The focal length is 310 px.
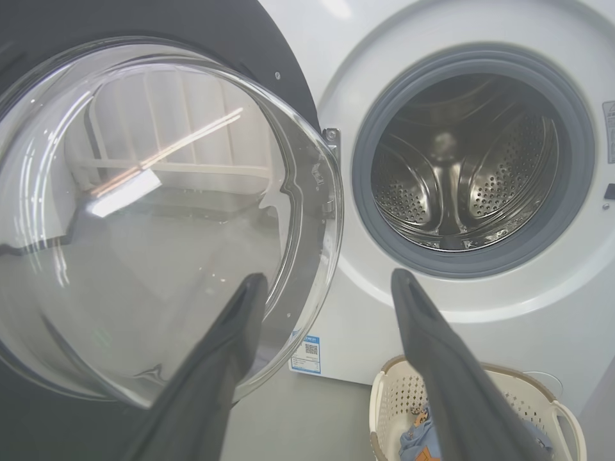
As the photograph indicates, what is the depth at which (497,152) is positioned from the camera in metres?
0.73

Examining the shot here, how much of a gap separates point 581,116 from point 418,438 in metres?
0.54

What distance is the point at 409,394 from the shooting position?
579mm

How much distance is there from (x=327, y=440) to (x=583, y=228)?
1.854 feet

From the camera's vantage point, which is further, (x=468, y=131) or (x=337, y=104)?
(x=468, y=131)

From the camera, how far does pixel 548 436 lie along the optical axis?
1.443 ft

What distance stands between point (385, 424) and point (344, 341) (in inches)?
6.39

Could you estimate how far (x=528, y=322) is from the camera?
0.48 meters

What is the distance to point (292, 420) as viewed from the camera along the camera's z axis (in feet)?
1.99

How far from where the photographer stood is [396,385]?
56.7 cm

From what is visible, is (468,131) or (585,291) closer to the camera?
(585,291)

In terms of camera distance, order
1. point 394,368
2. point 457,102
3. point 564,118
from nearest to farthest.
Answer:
1. point 564,118
2. point 394,368
3. point 457,102

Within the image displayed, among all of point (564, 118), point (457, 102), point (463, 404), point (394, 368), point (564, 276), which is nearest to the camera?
point (463, 404)

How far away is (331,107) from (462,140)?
1.431ft

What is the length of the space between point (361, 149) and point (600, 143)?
1.061 feet

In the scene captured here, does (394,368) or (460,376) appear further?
(394,368)

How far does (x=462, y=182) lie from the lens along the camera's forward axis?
773 mm

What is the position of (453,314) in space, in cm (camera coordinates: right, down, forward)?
(25.9, 15.1, 52.8)

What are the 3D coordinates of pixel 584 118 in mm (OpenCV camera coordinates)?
(358, -148, 371)

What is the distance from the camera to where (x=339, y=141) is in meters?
0.48

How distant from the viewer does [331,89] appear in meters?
0.45

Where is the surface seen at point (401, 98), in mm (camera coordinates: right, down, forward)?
(132, -183, 433)

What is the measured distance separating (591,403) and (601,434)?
76mm
